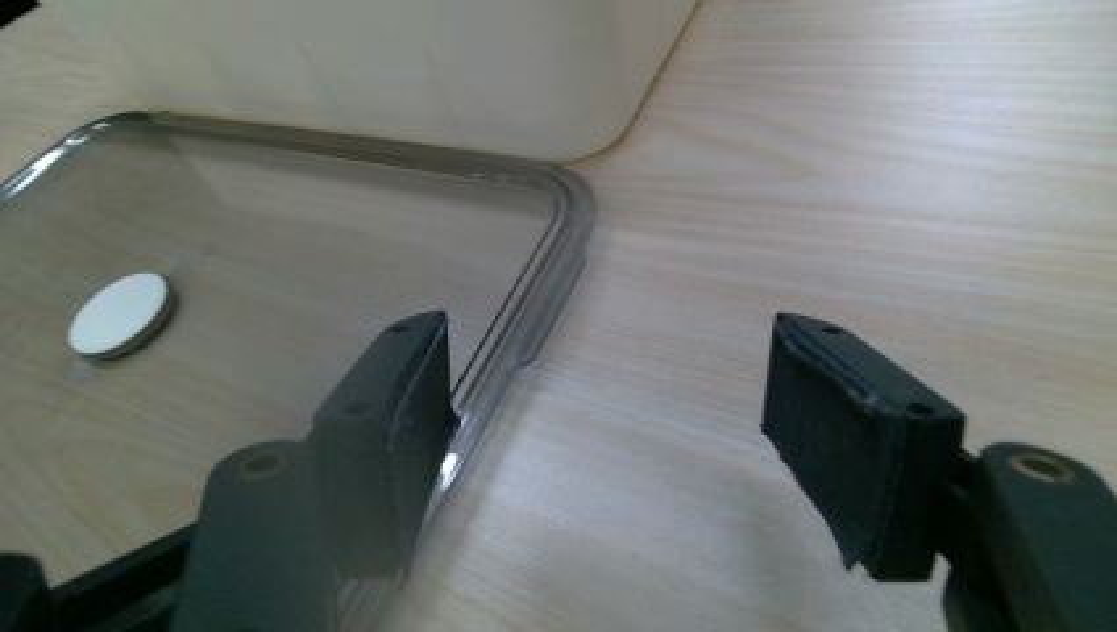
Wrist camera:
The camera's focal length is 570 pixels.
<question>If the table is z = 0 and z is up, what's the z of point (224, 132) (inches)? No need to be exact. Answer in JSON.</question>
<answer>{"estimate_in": 0}</answer>
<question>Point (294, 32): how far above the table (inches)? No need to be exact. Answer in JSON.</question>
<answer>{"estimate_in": 2}</answer>
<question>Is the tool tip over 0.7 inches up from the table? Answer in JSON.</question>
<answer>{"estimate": true}</answer>
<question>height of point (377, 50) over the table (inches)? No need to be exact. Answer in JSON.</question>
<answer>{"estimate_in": 2}</answer>
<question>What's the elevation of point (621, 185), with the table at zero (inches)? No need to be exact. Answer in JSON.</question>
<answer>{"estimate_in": 0}</answer>
